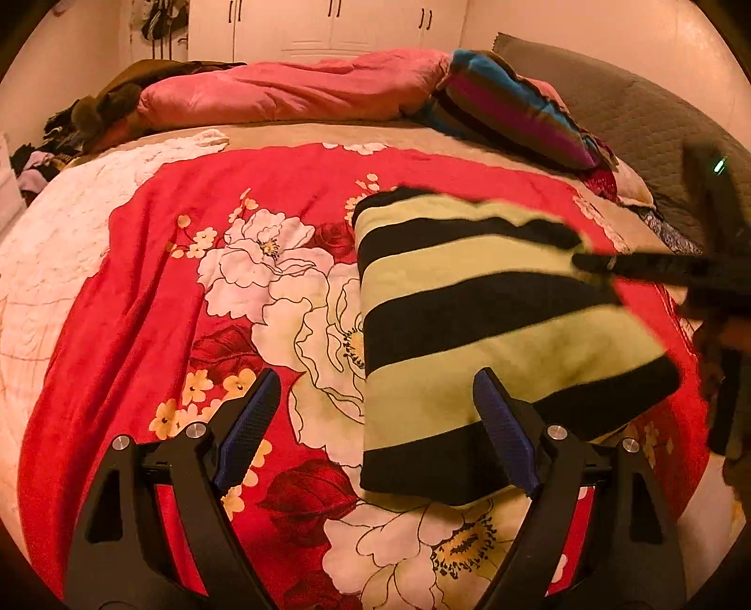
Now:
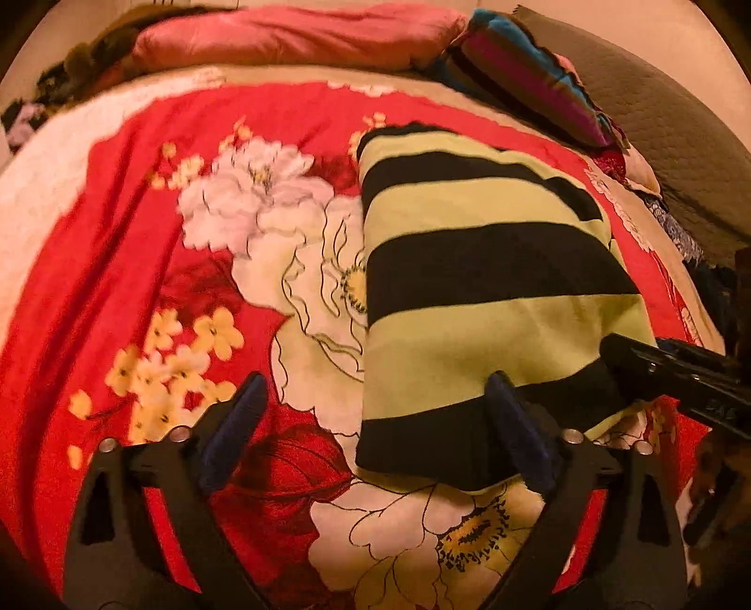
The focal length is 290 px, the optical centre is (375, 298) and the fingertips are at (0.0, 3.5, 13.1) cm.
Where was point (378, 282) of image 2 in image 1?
[372, 338]
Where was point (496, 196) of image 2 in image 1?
[470, 254]
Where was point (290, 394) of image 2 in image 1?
[305, 436]
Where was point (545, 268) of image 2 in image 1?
[516, 309]
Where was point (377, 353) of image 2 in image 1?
[374, 396]
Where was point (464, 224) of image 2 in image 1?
[443, 283]
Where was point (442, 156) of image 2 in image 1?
[424, 222]
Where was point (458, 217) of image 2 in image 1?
[438, 277]
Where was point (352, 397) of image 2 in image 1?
[356, 436]
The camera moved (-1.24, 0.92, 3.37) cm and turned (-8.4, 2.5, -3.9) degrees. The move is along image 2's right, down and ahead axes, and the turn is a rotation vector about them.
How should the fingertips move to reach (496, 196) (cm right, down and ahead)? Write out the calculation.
In image 1: (470, 254)
Lens distortion: too large to triangulate
Depth by eye: about 14.4 cm
Right of the camera: about 6.7 cm
Down from the camera: about -5.7 cm
From the fingertips = (right, down, depth) - fingertips = (6.7, -5.7, 14.4) - (0.0, 3.5, 13.1) = (6.7, -9.2, 1.3) cm
Is that point where the fingertips would close? no
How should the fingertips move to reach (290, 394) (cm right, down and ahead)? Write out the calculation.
In image 1: (305, 436)
Lens distortion: too large to triangulate
Depth by eye: about 12.9 cm
Right of the camera: about -4.0 cm
Down from the camera: about 4.6 cm
From the fingertips = (right, down, depth) - fingertips = (-4.0, 4.6, 12.9) - (0.0, 3.5, 13.1) = (-4.0, 1.1, -0.2) cm
Is that point where the fingertips would close? maybe
